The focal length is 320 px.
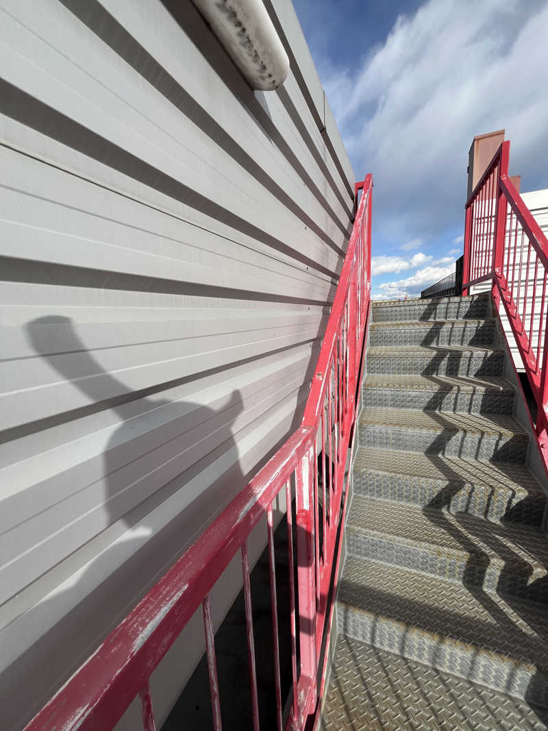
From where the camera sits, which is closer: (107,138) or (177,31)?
(107,138)

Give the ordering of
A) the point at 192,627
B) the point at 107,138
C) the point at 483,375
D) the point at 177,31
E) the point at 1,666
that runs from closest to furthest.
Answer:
the point at 1,666 → the point at 107,138 → the point at 177,31 → the point at 192,627 → the point at 483,375

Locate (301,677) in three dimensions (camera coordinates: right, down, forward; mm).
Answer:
(114, 1275, 1290)

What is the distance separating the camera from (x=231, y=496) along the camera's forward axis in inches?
59.0

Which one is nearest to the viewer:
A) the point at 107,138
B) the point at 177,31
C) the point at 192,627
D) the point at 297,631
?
the point at 107,138

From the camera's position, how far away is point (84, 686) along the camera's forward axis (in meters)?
0.41

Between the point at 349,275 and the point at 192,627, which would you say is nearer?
the point at 192,627

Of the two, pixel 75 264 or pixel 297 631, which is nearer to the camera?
pixel 75 264

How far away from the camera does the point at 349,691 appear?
5.14 ft

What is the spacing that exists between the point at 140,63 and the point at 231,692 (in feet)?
8.04

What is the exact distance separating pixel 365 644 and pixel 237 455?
134 cm

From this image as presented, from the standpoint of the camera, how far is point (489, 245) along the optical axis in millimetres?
4020

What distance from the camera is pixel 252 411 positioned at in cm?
174

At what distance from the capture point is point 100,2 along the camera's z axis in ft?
2.59

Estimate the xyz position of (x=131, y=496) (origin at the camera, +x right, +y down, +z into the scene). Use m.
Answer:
(-0.44, 0.40, 0.97)

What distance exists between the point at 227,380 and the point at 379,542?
1472 mm

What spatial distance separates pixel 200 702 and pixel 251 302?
177cm

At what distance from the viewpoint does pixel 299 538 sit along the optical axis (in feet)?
3.93

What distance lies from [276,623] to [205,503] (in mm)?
491

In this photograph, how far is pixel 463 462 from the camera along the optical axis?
234 cm

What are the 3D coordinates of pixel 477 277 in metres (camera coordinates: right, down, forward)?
(2.84, -1.23, 4.41)

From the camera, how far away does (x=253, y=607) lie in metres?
1.87

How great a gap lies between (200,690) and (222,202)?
2.02 m
